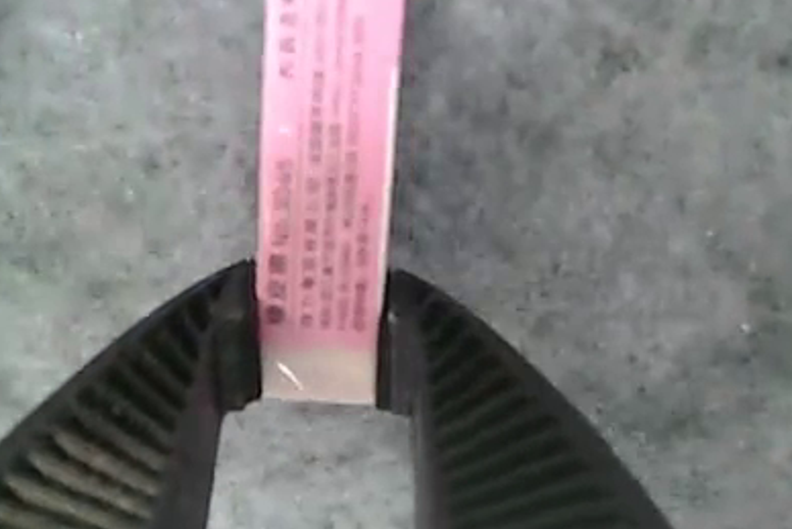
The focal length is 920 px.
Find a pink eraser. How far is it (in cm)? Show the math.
Pixel: (331, 113)
Edge pixels: (257, 153), (392, 159)
Span in the image = √((392 - 257)² + (159 - 153)²) = 135 px
Physical span ≈ 1.7 cm
Distance from the camera = focal length · physical span / span in the image = 920 · 1.7 / 135 = 11.6 cm
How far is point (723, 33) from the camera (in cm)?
11.8
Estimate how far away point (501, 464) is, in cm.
9.4
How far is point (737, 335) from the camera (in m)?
0.12
